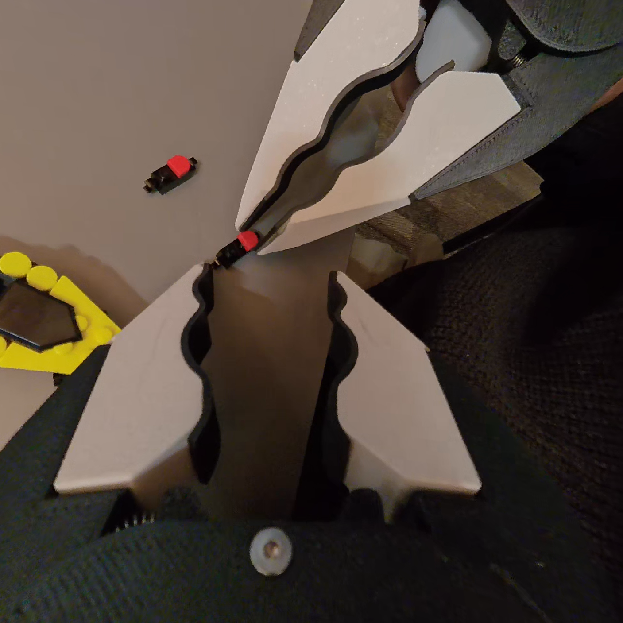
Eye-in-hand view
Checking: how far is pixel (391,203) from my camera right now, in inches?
roughly 5.1 in
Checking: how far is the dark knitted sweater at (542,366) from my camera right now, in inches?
roughly 6.3 in
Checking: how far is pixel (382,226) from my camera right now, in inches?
roughly 47.1 in
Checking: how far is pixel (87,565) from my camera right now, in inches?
roughly 1.8 in
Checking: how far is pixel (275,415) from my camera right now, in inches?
roughly 6.0 in
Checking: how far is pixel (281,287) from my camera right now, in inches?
roughly 6.6 in
